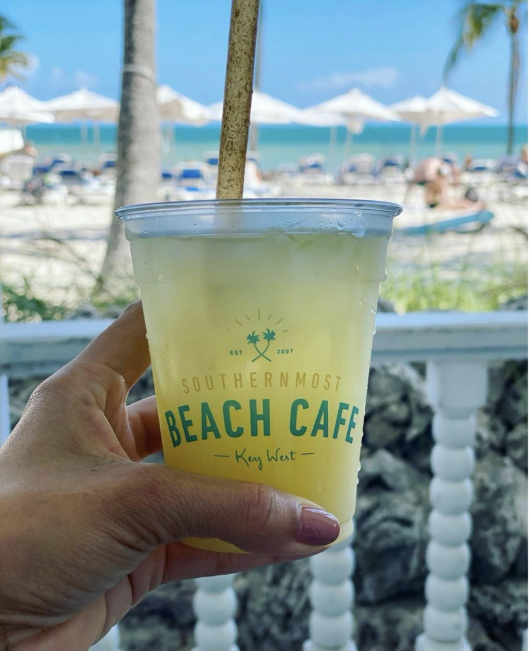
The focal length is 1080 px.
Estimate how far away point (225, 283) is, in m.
0.36
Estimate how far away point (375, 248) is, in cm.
36.5
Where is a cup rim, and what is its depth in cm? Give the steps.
Pixel: (257, 207)
Edges: (114, 211), (399, 205)
Span in the image = sqrt((399 - 114)**2 + (211 - 205)**2) = 285 px
Actual span ~ 9.5 cm
Distance = focal length * actual span / span in the image = 1080 * 9.5 / 285 = 36.0 cm
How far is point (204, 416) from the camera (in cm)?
36.0
